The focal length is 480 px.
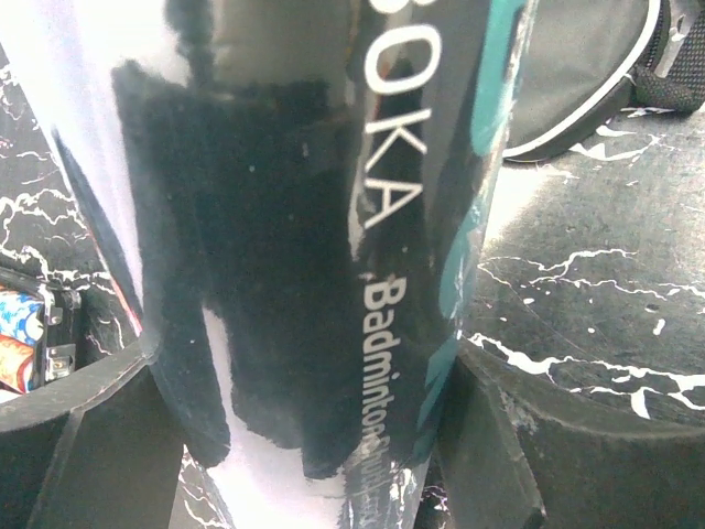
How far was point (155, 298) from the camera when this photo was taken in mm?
70

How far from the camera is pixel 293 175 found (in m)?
0.06

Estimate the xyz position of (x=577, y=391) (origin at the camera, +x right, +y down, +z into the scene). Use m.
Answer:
(0.107, 0.061, 0.233)

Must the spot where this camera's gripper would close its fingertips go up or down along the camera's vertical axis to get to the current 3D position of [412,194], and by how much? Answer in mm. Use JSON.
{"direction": "up", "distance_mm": 28}

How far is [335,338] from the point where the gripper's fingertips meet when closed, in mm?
78

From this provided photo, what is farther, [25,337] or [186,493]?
[25,337]

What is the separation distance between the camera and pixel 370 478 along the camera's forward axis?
0.319ft

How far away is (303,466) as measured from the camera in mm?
89

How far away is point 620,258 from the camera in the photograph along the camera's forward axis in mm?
225

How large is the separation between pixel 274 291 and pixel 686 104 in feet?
0.69

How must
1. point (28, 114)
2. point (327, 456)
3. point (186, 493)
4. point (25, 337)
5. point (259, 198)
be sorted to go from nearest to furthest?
point (259, 198) → point (327, 456) → point (186, 493) → point (25, 337) → point (28, 114)

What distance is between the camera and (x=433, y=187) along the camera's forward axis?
63 millimetres

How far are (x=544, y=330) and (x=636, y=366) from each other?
4.0 centimetres

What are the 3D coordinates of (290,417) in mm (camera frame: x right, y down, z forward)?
(-11, 26, 80)

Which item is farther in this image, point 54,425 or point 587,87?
point 587,87

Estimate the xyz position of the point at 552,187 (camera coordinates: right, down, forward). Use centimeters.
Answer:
(9.6, -3.7, 23.7)

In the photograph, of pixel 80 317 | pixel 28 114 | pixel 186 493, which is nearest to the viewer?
pixel 186 493

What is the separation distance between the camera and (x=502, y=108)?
0.06m

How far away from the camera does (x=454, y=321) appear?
86 millimetres

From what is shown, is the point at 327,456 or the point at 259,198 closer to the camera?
the point at 259,198

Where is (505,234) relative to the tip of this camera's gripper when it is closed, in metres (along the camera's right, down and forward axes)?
(0.090, -0.034, 0.098)

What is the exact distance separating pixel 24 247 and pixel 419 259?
50.9 cm

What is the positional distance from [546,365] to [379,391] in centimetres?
18.3

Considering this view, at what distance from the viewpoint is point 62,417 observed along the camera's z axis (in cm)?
6.8

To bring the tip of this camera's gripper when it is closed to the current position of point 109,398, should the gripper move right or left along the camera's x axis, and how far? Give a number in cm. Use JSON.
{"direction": "left", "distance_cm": 2.9}

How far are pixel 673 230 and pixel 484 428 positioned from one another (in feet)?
0.56

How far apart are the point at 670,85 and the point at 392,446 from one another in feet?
0.63
